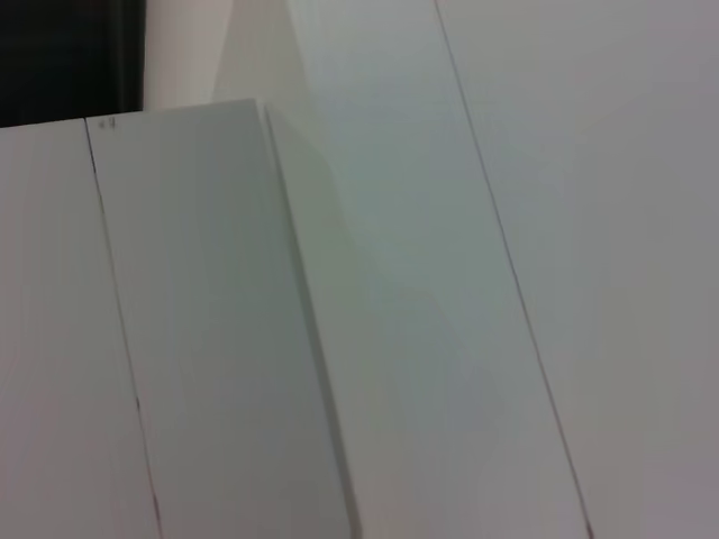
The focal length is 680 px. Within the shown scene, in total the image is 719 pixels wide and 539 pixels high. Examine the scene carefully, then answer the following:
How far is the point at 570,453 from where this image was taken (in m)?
0.594

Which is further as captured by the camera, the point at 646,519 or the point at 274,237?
the point at 274,237

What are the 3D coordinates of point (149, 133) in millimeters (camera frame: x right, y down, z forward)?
(-378, -241, 1191)

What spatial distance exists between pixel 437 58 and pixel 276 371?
0.672 m

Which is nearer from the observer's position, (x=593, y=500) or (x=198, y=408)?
(x=593, y=500)

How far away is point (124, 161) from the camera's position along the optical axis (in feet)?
3.824

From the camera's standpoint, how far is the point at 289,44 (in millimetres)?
1035

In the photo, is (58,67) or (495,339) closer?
(495,339)

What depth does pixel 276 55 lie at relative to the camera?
1102 mm

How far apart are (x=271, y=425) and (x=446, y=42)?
73.9 cm

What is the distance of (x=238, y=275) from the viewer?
1181mm

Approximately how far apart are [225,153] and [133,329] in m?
0.348

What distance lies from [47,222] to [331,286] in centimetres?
47.3

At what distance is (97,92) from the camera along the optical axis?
3.262m

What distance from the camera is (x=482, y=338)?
27.05 inches

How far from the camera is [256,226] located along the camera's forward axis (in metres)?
1.206

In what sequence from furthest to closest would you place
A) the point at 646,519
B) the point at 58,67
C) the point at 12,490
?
the point at 58,67 → the point at 12,490 → the point at 646,519

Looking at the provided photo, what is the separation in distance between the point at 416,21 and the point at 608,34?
0.263 m

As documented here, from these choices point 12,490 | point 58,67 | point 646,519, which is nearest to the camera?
point 646,519

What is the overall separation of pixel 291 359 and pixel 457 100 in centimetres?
65.9

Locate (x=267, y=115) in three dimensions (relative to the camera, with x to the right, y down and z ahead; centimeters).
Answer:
(-17.6, -27.8, 120.8)

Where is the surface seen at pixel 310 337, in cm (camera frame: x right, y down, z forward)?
(-10.0, 11.6, 119.8)

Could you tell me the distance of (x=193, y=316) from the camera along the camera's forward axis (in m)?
1.149
